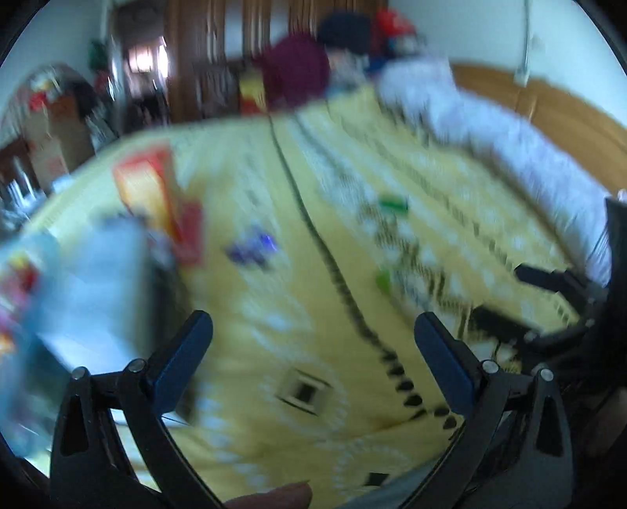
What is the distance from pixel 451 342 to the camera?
0.242 feet

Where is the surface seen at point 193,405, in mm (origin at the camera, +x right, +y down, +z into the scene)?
(-112, 149, 177)

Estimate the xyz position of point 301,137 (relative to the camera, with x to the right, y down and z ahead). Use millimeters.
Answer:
(-30, -408, 811)

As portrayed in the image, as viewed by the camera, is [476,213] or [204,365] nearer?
[204,365]

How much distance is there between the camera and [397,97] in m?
0.894

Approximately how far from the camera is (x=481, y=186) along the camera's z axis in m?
0.524

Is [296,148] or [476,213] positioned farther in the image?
[296,148]

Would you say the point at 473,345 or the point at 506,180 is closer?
the point at 473,345

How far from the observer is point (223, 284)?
30.7 cm

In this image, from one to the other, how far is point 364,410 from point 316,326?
11.2 cm

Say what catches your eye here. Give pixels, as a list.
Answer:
- snack bowl [24,298]

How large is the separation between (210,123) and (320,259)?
3.411ft

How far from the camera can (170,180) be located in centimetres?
29.2

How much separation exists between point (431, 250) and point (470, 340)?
0.590 ft

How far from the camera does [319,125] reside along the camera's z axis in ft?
3.135

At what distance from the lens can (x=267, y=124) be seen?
956 mm

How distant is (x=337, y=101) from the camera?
1.208m

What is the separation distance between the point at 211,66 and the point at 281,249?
190.1cm
